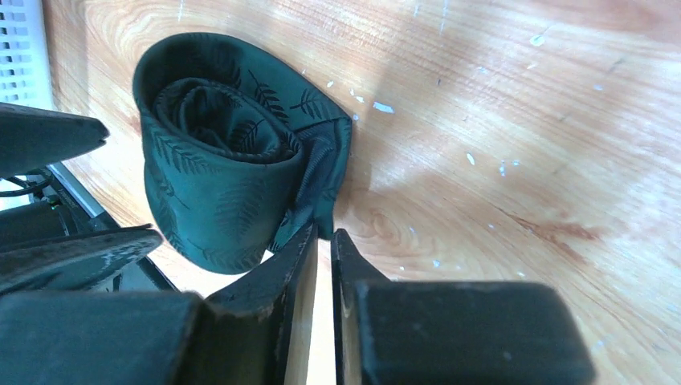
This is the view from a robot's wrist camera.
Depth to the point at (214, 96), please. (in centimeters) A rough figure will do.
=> About 15 centimeters.
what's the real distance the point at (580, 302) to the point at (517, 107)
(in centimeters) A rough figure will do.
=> About 7 centimeters, straight-line.
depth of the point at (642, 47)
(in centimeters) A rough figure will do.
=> 9 centimeters, roughly.
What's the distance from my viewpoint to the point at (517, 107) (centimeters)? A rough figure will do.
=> About 11 centimeters from the camera.
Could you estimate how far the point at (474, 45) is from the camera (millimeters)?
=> It's about 110 millimeters away.
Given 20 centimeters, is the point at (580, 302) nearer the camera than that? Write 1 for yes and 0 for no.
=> 1
